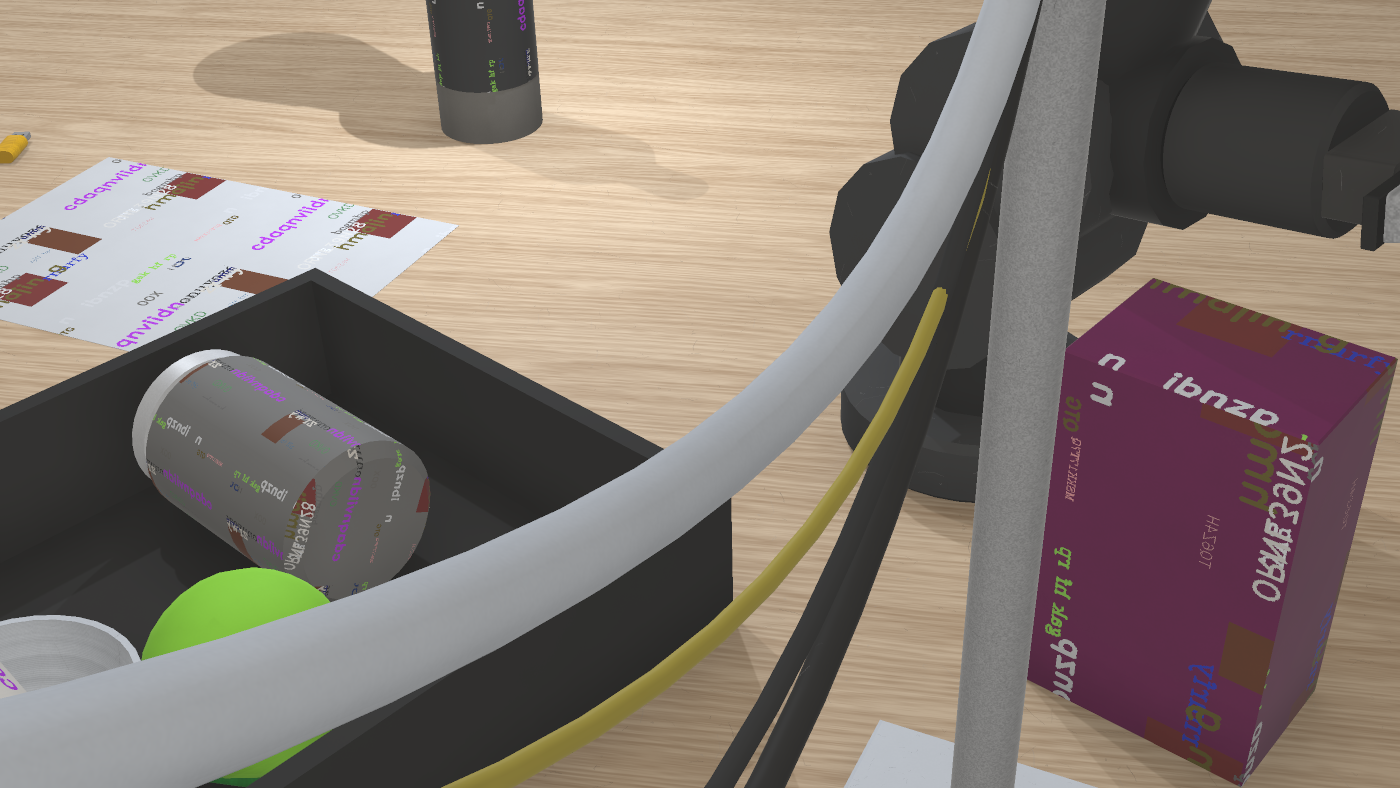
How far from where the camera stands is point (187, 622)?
61.5 cm

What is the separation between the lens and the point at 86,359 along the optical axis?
938 mm

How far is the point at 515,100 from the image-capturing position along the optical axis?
116.6 cm

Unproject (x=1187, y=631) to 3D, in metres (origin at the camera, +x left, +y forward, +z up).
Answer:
(-0.189, 0.624, -0.092)

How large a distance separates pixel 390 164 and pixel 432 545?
1.478 ft

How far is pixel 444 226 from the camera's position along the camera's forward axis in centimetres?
106.8

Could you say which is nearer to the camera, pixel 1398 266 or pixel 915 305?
pixel 915 305

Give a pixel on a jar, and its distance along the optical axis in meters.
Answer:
(281,472), 0.707 meters

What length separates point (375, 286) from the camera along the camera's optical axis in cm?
100.2

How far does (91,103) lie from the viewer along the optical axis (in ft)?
4.131

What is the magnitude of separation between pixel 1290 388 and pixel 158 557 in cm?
52.0

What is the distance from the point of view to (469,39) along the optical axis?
1.133 m

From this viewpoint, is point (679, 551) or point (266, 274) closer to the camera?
point (679, 551)

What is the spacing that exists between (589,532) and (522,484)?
0.587 m

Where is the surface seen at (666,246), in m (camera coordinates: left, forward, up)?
(0.022, 1.037, 0.095)

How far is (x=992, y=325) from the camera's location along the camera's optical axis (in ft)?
1.525

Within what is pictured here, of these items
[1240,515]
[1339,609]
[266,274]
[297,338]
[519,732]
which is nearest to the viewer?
[1240,515]

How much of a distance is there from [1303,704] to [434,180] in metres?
0.689
